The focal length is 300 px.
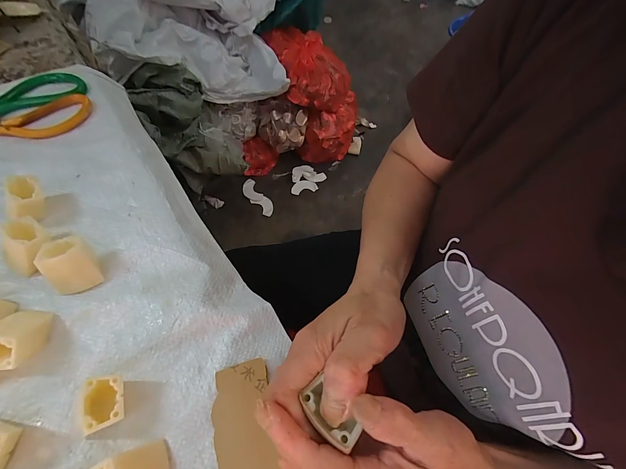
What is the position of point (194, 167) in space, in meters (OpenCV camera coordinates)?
(-0.377, -0.213, 0.964)

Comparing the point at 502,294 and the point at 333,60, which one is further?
the point at 333,60

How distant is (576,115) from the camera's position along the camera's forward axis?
164 mm

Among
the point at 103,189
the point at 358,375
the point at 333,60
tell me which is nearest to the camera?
the point at 358,375

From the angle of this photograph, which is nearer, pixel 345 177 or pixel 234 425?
pixel 234 425

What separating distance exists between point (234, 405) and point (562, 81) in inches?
12.06

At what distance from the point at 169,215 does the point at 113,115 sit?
174 mm

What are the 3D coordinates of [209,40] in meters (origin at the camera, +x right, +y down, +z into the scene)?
(-0.319, -0.595, 0.931)

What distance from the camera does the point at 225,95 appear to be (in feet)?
3.296

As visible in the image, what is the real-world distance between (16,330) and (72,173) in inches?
7.09

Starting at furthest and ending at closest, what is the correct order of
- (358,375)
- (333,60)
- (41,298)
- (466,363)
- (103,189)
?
(333,60) > (103,189) > (41,298) > (466,363) > (358,375)

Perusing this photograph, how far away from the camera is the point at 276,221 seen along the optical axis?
3.756 feet

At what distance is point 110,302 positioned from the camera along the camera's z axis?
272mm

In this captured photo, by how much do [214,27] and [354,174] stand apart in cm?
71.5

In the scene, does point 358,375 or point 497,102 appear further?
point 497,102

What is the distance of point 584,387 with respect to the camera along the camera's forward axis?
6.64 inches

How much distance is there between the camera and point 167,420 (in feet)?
0.779

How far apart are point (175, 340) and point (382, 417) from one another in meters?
0.191

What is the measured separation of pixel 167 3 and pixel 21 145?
31.77 inches

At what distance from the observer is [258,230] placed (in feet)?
3.652

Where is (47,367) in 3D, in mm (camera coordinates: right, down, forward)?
(-217, 109, 248)

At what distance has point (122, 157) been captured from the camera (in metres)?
0.351

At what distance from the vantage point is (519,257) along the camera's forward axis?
18.8 centimetres
